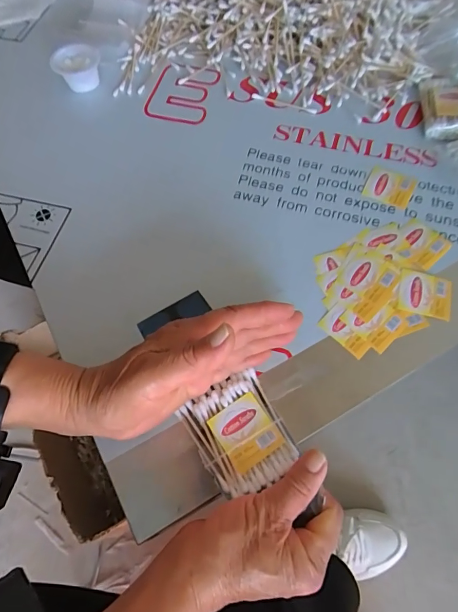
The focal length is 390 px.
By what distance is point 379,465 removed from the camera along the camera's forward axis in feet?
2.287

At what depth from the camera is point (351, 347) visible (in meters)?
0.315

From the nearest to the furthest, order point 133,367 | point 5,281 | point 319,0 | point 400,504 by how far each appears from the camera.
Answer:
point 133,367 → point 319,0 → point 5,281 → point 400,504

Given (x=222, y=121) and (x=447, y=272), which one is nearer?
(x=447, y=272)

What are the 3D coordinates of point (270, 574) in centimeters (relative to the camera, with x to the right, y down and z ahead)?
(2.4, 15.5, 22.7)

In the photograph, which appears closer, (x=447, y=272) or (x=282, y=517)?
(x=282, y=517)

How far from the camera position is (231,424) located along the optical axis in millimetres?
282

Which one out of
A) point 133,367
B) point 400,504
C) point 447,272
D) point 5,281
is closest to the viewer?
point 133,367

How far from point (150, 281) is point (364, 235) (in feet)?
0.897

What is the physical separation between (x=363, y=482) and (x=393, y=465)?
2.65 inches

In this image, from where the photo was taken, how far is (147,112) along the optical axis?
0.436 metres

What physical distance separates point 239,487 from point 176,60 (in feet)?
1.520

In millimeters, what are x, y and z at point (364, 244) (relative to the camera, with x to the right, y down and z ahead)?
(122, -55, 354)

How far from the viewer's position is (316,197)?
1.242 ft

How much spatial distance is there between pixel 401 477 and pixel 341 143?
583 mm

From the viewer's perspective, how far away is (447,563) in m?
0.640

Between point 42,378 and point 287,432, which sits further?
point 287,432

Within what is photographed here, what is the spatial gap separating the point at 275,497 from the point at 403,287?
7.88 inches

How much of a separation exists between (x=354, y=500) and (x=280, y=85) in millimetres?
651

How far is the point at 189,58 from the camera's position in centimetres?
46.2

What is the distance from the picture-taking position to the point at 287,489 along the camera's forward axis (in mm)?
251

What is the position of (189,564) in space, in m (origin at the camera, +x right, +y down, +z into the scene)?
(-0.023, 0.148, 0.226)

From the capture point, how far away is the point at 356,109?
42.1cm
